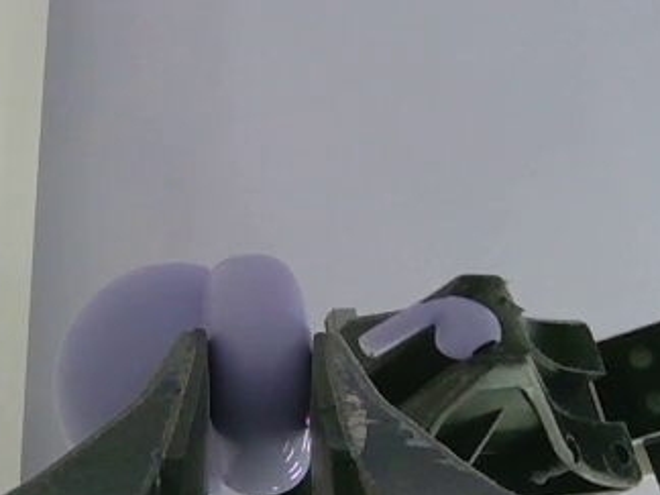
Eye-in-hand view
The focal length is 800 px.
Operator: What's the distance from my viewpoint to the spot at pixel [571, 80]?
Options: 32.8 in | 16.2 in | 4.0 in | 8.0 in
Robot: 32.8 in
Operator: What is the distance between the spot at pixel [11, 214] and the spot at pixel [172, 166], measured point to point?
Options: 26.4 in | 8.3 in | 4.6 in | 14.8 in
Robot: 8.3 in
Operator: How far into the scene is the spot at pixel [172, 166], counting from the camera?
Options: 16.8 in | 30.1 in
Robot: 30.1 in
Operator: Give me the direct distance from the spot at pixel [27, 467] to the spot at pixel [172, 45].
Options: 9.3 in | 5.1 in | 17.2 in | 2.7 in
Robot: 17.2 in
